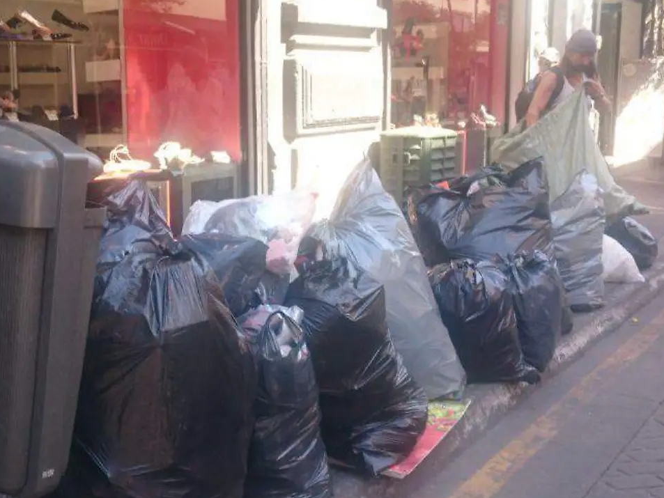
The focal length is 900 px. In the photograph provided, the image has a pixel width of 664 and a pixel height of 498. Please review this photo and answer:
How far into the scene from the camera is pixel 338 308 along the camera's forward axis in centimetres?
334

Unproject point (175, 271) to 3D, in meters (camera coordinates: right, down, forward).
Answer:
(-0.44, 0.06, 2.49)

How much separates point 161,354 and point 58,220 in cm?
54

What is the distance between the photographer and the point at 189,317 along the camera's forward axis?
243cm

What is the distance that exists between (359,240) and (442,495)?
1.08m

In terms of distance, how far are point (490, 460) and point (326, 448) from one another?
2.75ft

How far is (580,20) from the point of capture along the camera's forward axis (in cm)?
1103

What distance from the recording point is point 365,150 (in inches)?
292

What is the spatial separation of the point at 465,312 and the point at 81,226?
8.19 feet

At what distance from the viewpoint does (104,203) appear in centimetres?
278

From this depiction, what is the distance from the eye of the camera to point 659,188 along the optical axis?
500 inches

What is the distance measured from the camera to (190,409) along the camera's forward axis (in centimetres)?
244

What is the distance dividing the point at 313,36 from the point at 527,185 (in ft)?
6.90

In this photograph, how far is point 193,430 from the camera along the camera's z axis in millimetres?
2454

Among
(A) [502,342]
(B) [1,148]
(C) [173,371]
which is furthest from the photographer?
(A) [502,342]

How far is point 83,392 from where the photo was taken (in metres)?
2.38

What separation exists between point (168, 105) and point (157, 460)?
4430 mm

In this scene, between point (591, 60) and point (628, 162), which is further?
point (628, 162)

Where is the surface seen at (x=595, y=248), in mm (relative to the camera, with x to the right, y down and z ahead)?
(1632, -6, 5909)

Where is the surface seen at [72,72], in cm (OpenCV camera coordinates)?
(-186, -127, 627)

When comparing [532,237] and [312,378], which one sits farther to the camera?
[532,237]

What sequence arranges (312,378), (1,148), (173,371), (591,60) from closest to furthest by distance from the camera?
(1,148) < (173,371) < (312,378) < (591,60)

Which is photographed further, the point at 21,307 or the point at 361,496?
the point at 361,496
